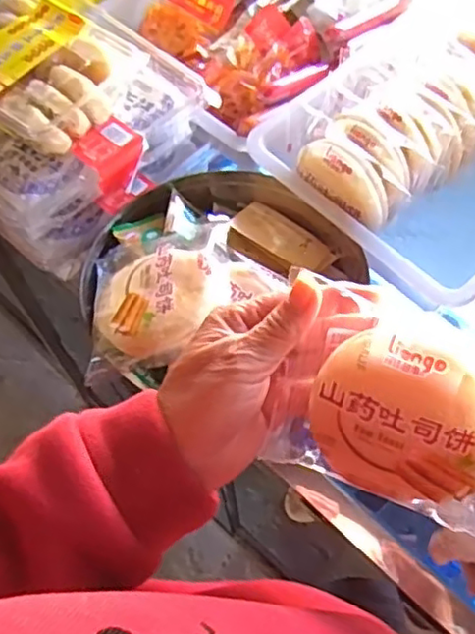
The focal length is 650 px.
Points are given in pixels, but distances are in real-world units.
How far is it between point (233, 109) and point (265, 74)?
45mm

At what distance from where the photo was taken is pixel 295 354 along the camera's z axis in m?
0.342

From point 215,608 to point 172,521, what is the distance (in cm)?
7.6

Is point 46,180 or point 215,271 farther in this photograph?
point 46,180

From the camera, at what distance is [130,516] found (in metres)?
0.298

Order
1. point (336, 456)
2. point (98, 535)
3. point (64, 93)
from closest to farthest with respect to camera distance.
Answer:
point (98, 535) → point (336, 456) → point (64, 93)

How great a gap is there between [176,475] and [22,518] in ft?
0.225

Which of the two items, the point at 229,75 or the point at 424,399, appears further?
the point at 229,75

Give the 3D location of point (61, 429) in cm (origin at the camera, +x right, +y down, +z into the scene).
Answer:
(-8.1, 5.2, 30.6)

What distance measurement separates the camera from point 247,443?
335mm

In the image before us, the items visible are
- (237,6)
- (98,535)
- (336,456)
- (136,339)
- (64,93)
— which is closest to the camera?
(98,535)

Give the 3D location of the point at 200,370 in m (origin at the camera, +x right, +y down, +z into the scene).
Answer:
(-0.016, 0.025, 0.304)

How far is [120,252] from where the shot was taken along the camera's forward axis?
1.824 ft

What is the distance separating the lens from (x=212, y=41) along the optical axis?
27.56 inches

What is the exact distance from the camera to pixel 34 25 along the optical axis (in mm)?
555

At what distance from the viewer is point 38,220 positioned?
53.7 cm

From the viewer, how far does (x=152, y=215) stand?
0.576 m

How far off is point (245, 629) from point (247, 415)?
9.9 cm

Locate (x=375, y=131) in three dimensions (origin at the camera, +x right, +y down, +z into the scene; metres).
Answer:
(0.116, -0.154, 0.547)

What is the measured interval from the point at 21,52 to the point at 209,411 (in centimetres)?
37.4

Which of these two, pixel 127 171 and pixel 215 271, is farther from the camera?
pixel 127 171

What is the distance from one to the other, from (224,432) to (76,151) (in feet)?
1.064

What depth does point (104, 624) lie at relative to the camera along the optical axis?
211 millimetres
